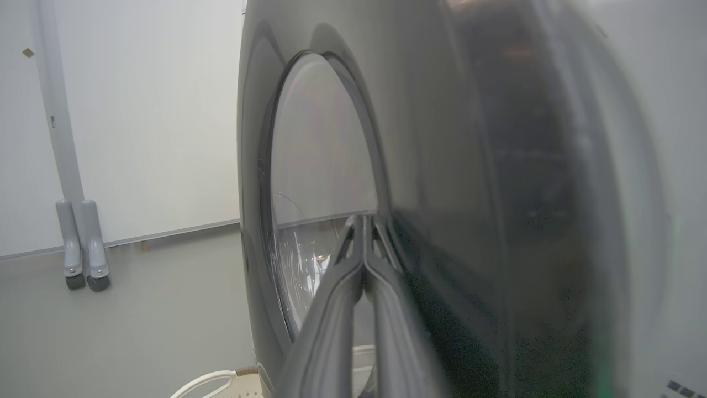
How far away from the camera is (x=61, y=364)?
531 mm

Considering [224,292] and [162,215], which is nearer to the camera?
[224,292]

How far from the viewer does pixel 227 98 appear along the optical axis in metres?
0.950

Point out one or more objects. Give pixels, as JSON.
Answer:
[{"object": "door", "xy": [442, 165]}]

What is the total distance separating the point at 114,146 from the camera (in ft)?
2.704

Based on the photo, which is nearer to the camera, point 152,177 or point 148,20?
point 148,20

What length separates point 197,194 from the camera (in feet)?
3.346

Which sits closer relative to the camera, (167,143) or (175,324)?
(175,324)

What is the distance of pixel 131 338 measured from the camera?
617 millimetres

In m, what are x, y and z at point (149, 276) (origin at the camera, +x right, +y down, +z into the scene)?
(-0.645, 0.252, 0.848)

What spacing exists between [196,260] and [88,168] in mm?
434

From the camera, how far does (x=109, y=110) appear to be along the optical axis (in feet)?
2.568

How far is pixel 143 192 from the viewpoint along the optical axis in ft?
3.013

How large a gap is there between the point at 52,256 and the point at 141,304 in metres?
0.469

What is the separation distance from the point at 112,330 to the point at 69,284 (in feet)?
0.967

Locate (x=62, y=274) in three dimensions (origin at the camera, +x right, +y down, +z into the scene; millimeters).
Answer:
(-903, 241, 804)

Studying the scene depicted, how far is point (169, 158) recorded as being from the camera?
92.3 centimetres

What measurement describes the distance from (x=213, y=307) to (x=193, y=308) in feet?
0.170
